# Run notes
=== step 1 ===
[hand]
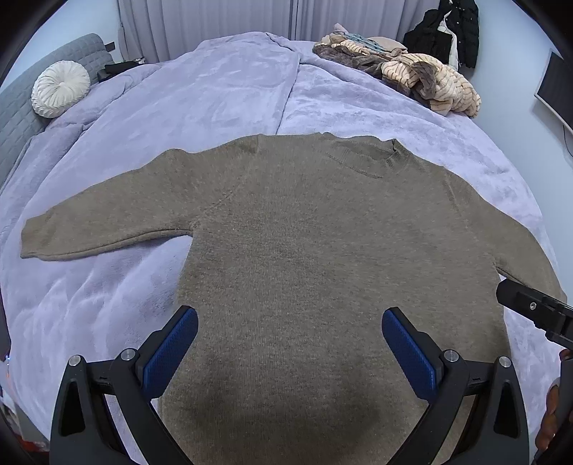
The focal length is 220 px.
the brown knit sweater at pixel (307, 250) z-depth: 23.2 centimetres
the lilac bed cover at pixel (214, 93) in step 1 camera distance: 40.8 centimetres
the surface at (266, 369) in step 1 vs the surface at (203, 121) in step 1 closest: the surface at (266, 369) in step 1
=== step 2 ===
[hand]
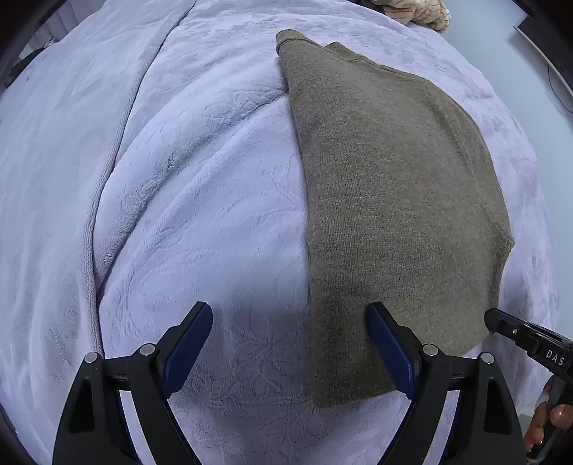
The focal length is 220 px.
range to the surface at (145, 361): 6.2 centimetres
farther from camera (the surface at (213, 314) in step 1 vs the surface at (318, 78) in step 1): the surface at (318, 78) in step 1
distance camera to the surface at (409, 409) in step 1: 14.4 centimetres
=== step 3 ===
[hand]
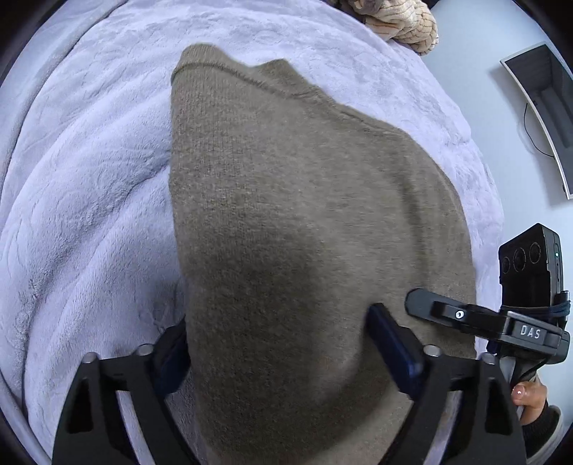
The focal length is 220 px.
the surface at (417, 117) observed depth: 19.9 centimetres
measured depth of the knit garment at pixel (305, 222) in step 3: 10.2 centimetres
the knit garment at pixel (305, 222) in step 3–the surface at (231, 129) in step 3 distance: 6.3 centimetres
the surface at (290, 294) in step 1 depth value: 20.7 centimetres
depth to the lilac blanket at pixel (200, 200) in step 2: 14.4 centimetres
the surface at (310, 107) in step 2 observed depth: 14.7 centimetres
